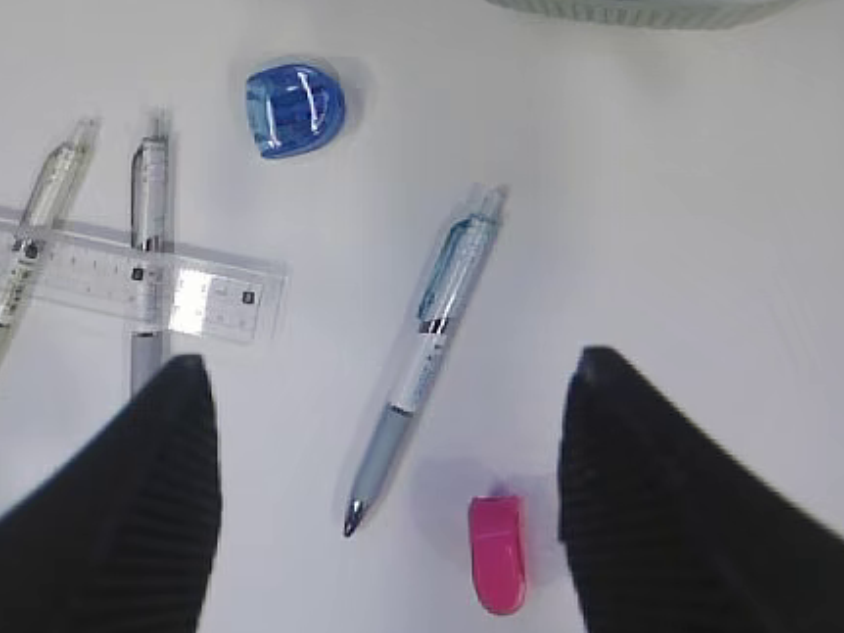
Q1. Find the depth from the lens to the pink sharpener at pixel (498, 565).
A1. Approx. 0.345 m

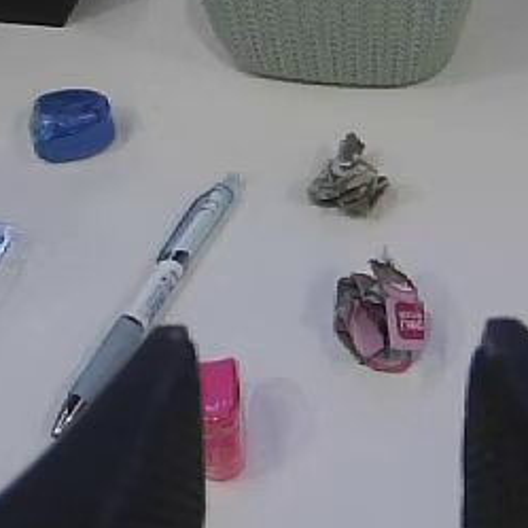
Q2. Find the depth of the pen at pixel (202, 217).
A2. Approx. 0.475 m

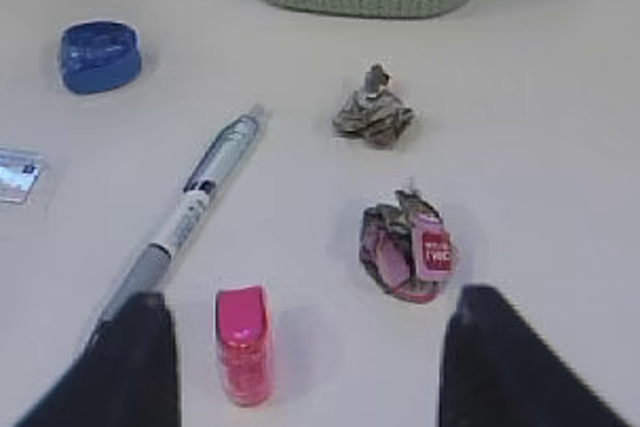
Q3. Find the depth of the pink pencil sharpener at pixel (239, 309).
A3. Approx. 0.378 m

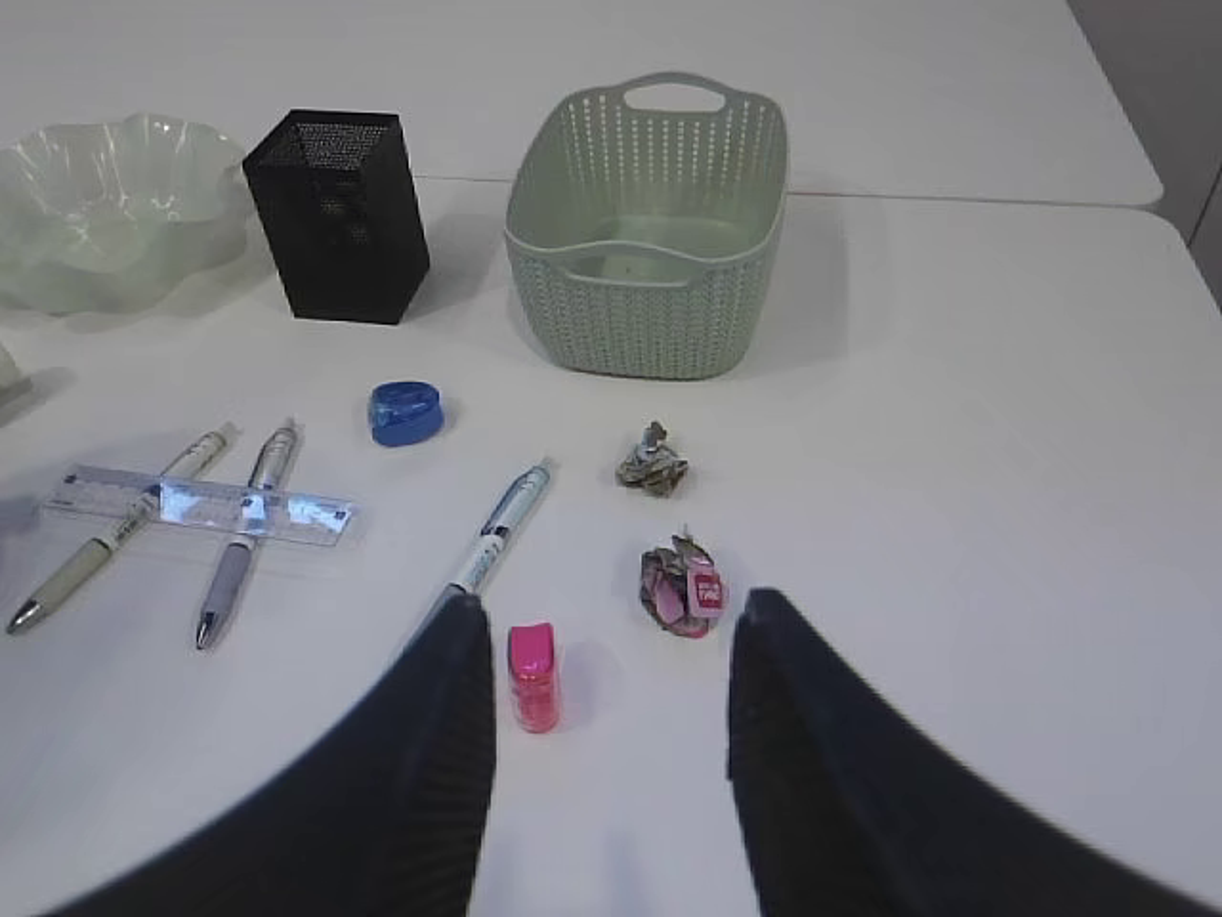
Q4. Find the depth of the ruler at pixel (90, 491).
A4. Approx. 0.498 m

